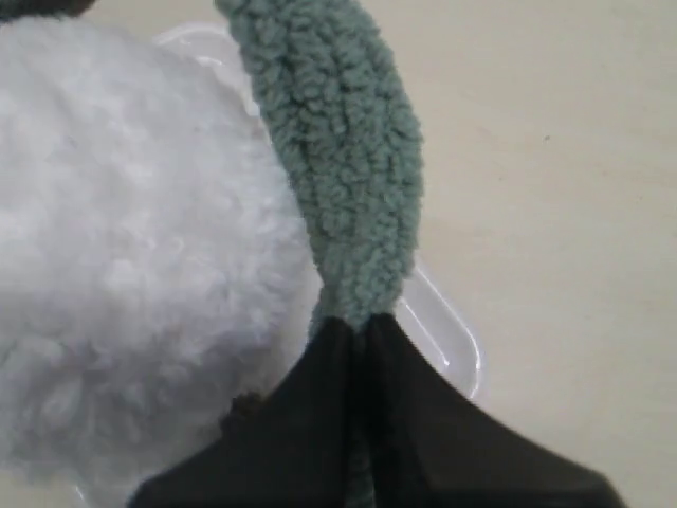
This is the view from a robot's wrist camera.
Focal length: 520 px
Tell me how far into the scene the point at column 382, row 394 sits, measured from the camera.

From the lens, the point at column 382, row 394 is about 87 millimeters away.

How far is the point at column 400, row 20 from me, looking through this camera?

The range from the camera to the point at column 400, row 20 is 335 millimeters.

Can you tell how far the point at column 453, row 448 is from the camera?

The point at column 453, row 448 appears at a camera distance of 64 millimeters.

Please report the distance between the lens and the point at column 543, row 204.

Measured from the camera, the point at column 543, row 204 is 311 millimeters away.

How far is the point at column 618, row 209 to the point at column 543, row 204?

The point at column 618, row 209 and the point at column 543, row 204 sit about 48 millimeters from each other.

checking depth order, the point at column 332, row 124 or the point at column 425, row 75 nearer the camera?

Comparing the point at column 332, row 124 with the point at column 425, row 75, the nearer to the camera is the point at column 332, row 124.

